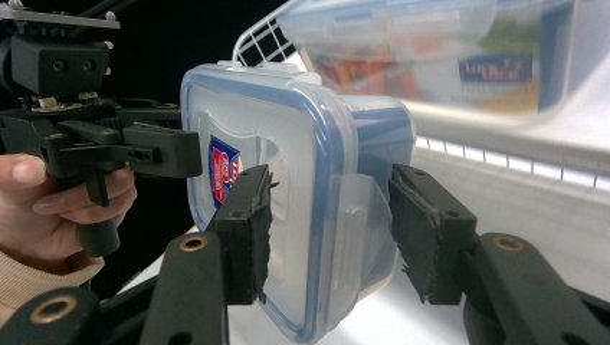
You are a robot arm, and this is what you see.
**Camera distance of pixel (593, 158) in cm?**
12.6 centimetres

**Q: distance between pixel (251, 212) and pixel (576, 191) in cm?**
36.4 centimetres

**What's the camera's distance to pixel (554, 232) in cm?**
28.8 centimetres

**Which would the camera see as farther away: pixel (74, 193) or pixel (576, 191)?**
pixel (576, 191)

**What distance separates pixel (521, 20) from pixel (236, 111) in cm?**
11.8 centimetres

